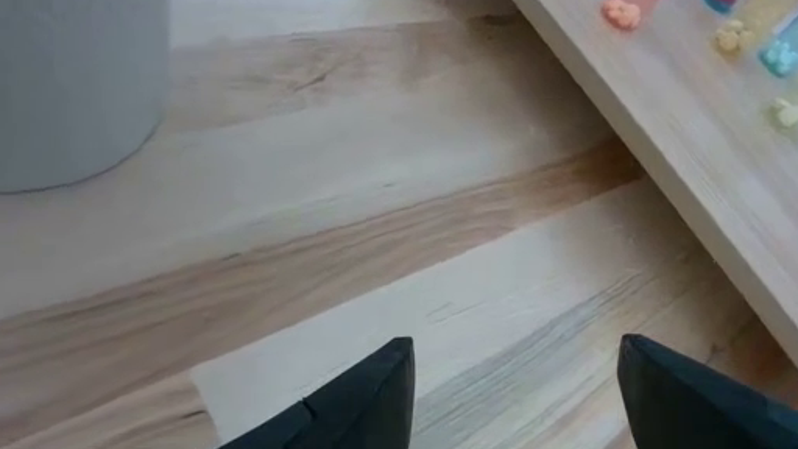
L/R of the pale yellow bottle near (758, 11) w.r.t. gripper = right
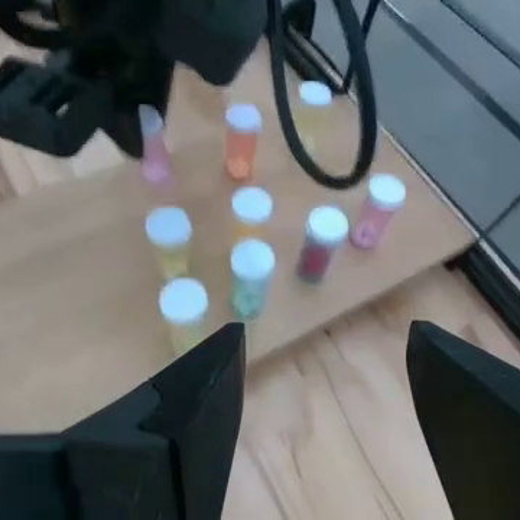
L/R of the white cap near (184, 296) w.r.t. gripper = left
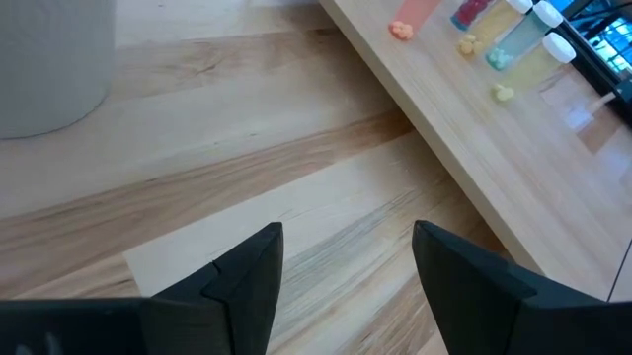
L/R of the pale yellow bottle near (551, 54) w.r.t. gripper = right
